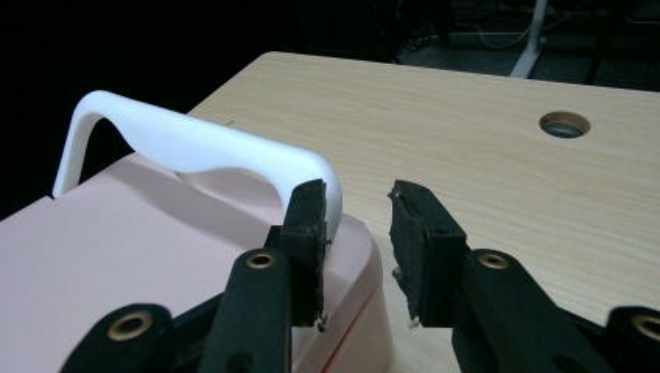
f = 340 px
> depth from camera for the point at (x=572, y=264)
Around 0.280 m
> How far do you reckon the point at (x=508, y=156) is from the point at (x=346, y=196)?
Around 0.185 m
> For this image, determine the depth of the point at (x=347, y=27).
Around 1.481 m
